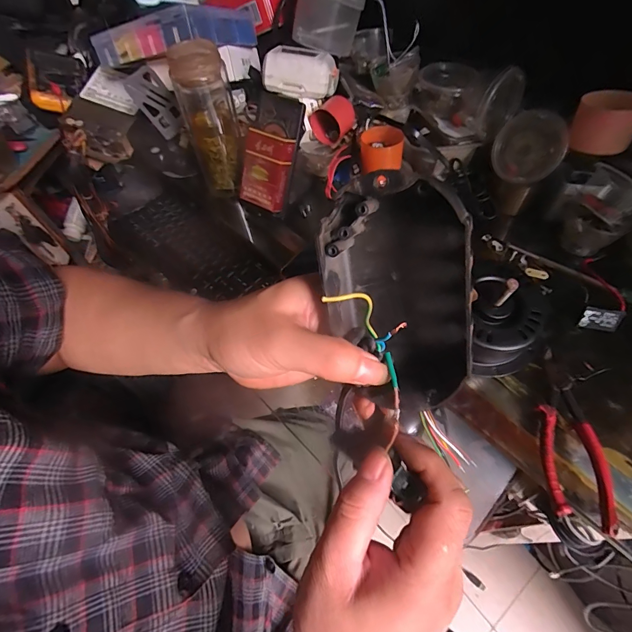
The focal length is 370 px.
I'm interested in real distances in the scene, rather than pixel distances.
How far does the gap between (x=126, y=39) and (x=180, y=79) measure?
0.506 ft

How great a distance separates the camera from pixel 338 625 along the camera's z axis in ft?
0.591

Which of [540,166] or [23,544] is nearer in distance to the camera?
[23,544]

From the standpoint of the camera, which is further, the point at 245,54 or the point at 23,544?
the point at 245,54

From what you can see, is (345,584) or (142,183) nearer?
(345,584)

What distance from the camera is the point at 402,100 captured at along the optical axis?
1.686 feet

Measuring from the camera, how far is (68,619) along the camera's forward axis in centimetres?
22.2

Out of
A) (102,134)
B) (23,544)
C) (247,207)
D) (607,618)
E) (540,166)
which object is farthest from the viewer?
(607,618)

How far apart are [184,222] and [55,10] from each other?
0.513m

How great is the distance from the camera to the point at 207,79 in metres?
0.419

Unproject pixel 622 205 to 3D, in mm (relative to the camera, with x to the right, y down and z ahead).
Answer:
(326, -118, 390)

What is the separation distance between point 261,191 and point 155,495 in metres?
0.362

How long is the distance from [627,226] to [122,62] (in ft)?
2.175

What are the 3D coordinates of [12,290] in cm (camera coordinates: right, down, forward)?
(-22.5, -1.9, 27.3)

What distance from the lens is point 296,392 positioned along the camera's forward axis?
1179mm

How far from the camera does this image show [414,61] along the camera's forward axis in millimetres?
474

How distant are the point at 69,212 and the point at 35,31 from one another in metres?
0.378

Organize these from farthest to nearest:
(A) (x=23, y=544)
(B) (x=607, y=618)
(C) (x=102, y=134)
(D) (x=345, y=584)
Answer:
(B) (x=607, y=618) → (C) (x=102, y=134) → (A) (x=23, y=544) → (D) (x=345, y=584)

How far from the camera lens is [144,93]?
51.9 centimetres

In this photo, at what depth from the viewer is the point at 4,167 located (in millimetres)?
588

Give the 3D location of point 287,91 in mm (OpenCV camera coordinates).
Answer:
(-36, -290, 475)

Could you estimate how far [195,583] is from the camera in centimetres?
29.3

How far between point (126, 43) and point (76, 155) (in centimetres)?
18.9
